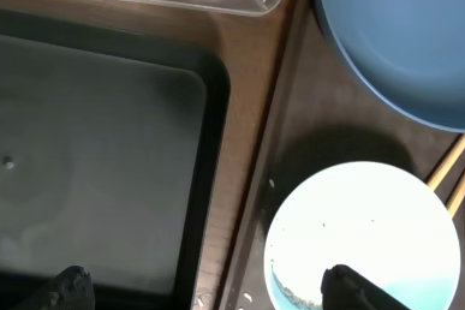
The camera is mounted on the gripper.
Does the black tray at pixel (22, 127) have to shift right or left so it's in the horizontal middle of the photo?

right

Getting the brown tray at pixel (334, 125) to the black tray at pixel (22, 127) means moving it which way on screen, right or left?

left

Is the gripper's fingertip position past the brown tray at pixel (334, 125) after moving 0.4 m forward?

Yes

